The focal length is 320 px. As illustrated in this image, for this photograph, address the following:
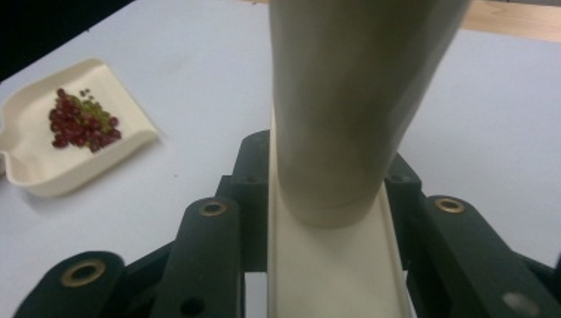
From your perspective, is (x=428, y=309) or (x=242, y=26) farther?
(x=242, y=26)

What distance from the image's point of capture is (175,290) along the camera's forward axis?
0.05 metres

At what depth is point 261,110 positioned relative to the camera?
26.7 centimetres

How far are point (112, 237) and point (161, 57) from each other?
22.0cm

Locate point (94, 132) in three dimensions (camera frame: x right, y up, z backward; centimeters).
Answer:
(-16.1, 2.3, -28.3)

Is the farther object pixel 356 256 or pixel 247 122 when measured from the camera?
pixel 247 122

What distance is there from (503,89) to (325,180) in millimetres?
232

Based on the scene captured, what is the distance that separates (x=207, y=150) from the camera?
0.25 m

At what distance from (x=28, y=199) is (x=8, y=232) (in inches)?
1.08

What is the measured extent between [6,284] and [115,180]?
8.8 cm

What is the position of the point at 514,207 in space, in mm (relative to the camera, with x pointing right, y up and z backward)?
(130, -27, -174)

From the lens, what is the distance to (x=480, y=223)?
0.218ft

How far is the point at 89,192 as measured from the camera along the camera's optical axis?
24.3cm

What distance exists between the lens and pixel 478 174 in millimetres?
191

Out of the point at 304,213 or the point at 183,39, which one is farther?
the point at 183,39

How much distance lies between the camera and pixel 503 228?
6.60 inches

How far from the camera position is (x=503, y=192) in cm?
18.1

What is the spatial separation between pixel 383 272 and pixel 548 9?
1.289 feet

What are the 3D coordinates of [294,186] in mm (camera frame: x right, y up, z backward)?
(3, -6, -74)

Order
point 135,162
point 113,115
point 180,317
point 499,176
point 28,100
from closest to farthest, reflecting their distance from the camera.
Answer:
point 180,317 < point 499,176 < point 135,162 < point 113,115 < point 28,100

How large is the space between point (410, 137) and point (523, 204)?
7.6 cm

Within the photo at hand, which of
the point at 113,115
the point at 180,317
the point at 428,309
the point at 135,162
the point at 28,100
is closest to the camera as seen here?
the point at 180,317

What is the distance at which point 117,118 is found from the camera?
29.7cm
